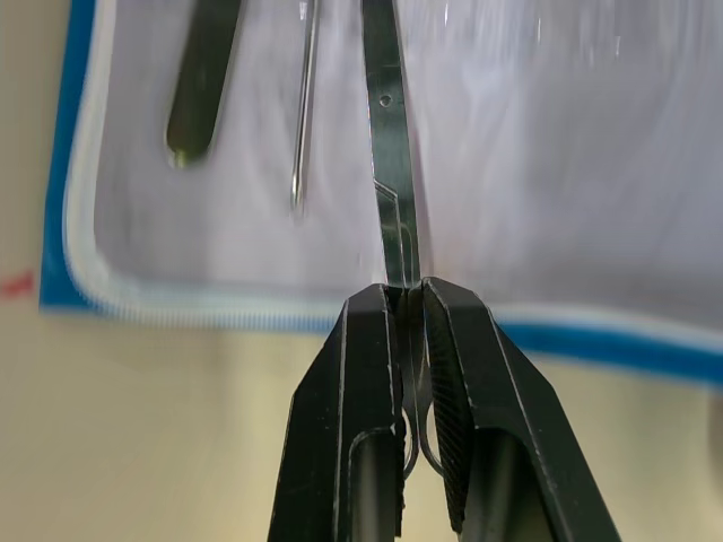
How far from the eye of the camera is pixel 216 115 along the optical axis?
108 millimetres

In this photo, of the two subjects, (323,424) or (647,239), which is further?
(647,239)

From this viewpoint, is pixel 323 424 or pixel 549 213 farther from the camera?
pixel 549 213

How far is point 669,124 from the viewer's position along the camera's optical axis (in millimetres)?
117

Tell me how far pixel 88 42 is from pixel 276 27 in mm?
46

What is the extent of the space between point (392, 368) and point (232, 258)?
0.059 metres

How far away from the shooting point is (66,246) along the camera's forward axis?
0.109 m

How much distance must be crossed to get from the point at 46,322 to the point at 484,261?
0.362ft

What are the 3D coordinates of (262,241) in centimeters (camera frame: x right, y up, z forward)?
(-2.5, 0.7, 11.1)

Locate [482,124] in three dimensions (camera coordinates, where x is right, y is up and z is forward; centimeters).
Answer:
(3.1, 3.7, 11.6)

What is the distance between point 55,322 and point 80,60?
0.211ft

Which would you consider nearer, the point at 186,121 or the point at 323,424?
the point at 323,424

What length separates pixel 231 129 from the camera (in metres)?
0.109

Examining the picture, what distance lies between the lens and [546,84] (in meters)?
0.117

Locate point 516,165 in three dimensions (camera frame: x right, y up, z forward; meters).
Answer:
(0.040, 0.027, 0.117)

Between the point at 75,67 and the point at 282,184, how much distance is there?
0.058m

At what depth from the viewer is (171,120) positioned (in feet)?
0.350

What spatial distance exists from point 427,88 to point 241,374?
8.9cm

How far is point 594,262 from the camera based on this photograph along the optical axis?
0.381ft

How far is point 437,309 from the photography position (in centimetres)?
8.8

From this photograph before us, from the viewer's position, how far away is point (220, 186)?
109 millimetres
